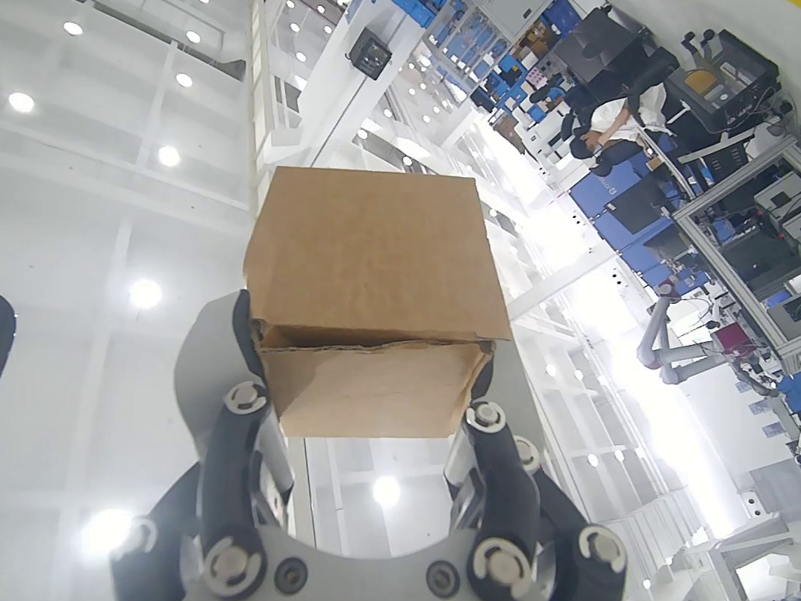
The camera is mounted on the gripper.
How wide is the carton, for grasping purposes?
Approx. 7.2cm.
How far back from the lens is the carton?
Approx. 10.7cm.
Please tell me how long the carton is.
Approx. 10.3cm.
